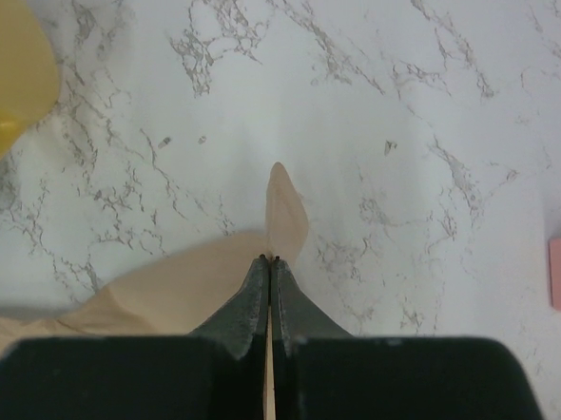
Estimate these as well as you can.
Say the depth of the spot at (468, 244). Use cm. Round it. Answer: 29 centimetres.
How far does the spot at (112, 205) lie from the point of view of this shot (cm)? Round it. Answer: 25 centimetres.
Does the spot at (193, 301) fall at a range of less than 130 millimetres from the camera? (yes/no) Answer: No.
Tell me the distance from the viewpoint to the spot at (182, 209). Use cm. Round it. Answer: 26 centimetres.
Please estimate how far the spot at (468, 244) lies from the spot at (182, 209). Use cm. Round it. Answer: 22 centimetres.
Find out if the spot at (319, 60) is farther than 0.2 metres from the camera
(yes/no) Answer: Yes.
